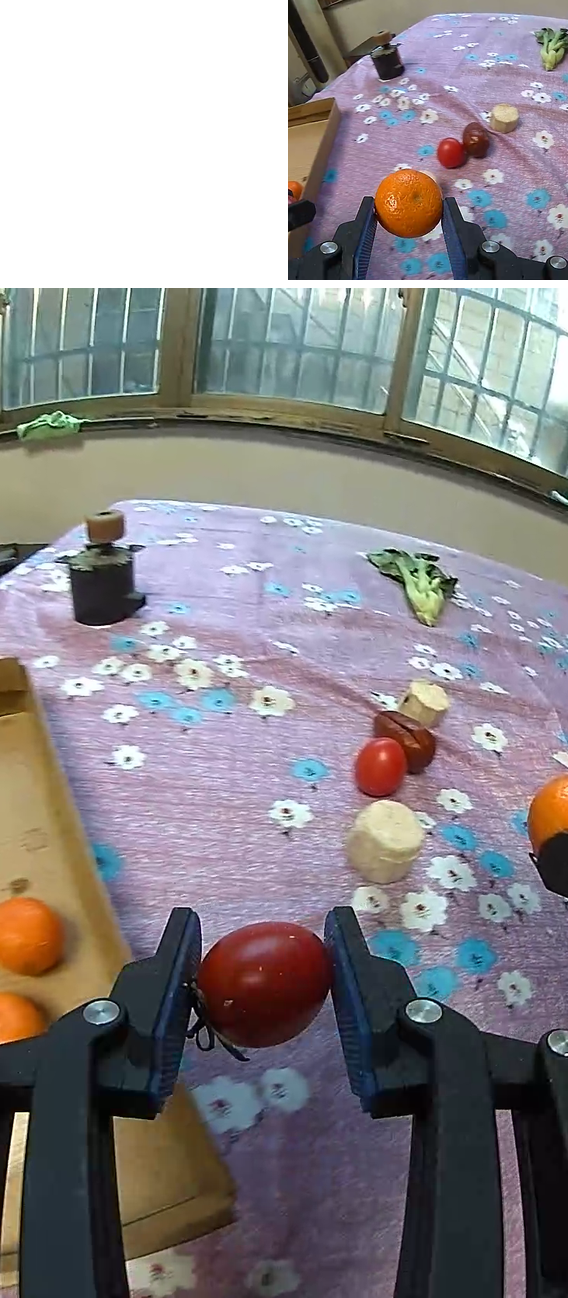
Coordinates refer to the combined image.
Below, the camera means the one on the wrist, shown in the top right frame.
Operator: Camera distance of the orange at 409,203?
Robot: 10.8 cm
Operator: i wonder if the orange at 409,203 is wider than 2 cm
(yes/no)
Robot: Yes
